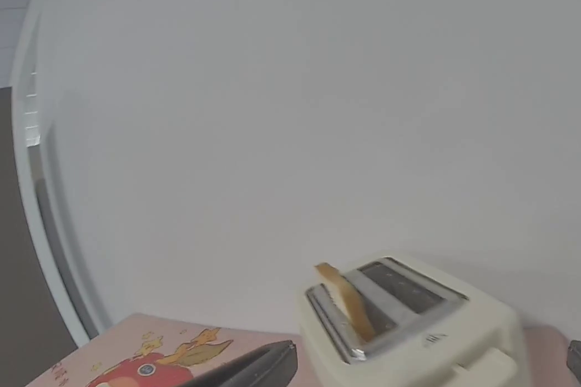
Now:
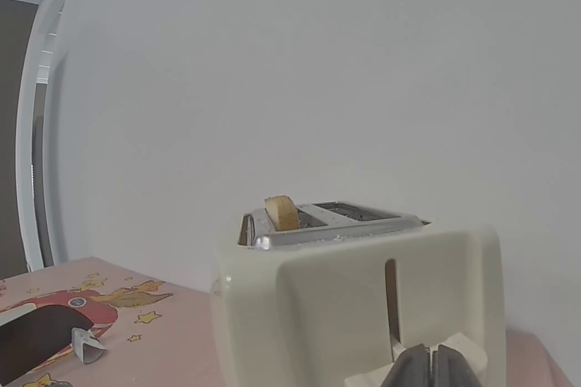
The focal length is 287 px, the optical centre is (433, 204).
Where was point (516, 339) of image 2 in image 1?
[536, 333]
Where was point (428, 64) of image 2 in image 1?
[427, 112]
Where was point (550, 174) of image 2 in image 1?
[551, 198]
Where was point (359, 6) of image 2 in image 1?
[348, 59]
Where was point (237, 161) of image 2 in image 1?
[264, 219]
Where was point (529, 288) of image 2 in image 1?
[543, 291]
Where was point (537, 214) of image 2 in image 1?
[543, 232]
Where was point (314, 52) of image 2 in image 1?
[314, 112]
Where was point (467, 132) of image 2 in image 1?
[473, 172]
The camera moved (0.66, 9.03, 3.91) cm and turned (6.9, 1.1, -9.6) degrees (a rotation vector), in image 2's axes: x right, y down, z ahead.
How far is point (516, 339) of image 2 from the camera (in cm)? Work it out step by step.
Same point in image 1: (536, 333)
Lens distortion: too large to triangulate
Depth by eye ~ 32.5 cm
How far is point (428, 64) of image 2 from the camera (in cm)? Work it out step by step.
Same point in image 1: (427, 112)
Lens distortion: too large to triangulate
Depth by eye ~ 30.8 cm
